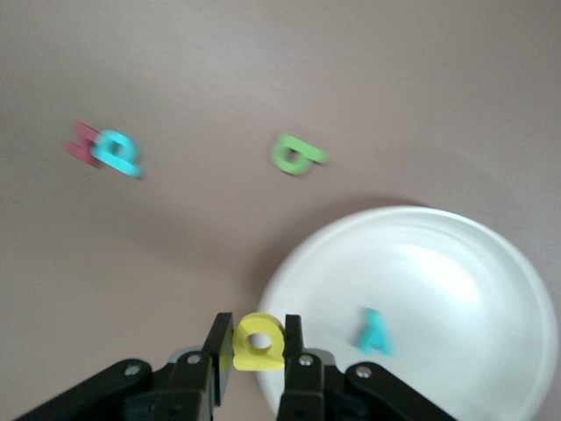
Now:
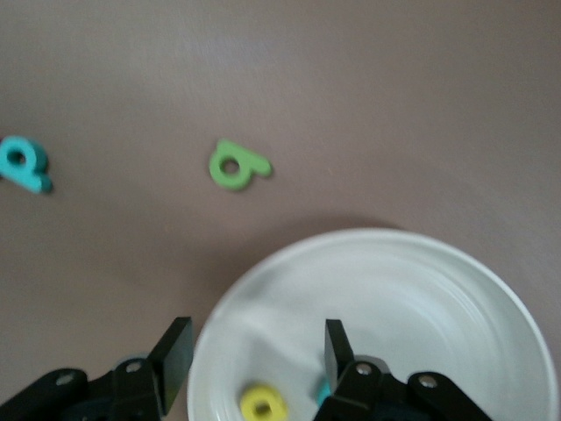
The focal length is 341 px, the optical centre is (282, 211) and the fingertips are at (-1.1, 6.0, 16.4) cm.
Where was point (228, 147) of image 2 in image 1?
[289, 141]
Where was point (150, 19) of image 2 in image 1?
[222, 33]
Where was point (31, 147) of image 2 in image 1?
[127, 141]
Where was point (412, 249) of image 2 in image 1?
[436, 221]
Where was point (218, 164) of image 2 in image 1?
[281, 154]
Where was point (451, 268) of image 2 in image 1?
[465, 236]
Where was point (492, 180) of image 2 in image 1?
[504, 166]
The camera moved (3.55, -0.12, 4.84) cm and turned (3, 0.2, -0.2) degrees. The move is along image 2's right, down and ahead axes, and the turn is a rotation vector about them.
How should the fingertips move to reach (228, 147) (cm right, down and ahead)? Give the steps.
In image 1: (289, 141)
Lens distortion: small
Corrected for the turn = (289, 141) rotated by (-3, -0.2, 0.2) degrees = (288, 159)
Disparity in x = 288 − 228 = 60 px
Pixels from centre = 288 − 282 = 6 px
Depth = (focal length × move right − pixels from centre × move ahead) / disparity = (341 × 3.55 − 6 × 4.84) / 60 = (1210.55 − 29.04) / 60 = 1181.51 / 60 = 19.7 cm
Right of the camera = (x − centre x) × depth / focal length = (228 − 282) × 19.7 / 341 = -3.1 cm
Down from the camera = (y − centre y) × depth / focal length = (147 − 211) × 19.7 / 341 = -3.7 cm
From the fingertips = (right, down, depth) − fingertips = (-3.1, -3.7, 19.7) − (-1.1, 6.0, 16.4) = (-2.0, -9.7, 3.3) cm
Would closing now pinch that exact spot? no
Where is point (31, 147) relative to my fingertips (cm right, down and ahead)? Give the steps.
In image 1: (127, 141)
Lens distortion: small
Corrected for the turn = (127, 141) rotated by (-3, -0.2, 0.2) degrees = (127, 159)
Disparity in x = 127 − 31 = 96 px
Pixels from centre = 127 − 282 = -155 px
Depth = (focal length × move right − pixels from centre × move ahead) / disparity = (341 × 3.55 − (-155) × 4.84) / 96 = (1210.55 − (-750.2)) / 96 = 1960.75 / 96 = 20.4 cm
Right of the camera ≈ -15.2 cm
Down from the camera ≈ -3.9 cm
From the fingertips = (right, down, depth) − fingertips = (-15.2, -3.9, 20.4) − (-1.1, 6.0, 16.4) = (-14.1, -9.9, 4.0) cm
Would closing now pinch that exact spot? no
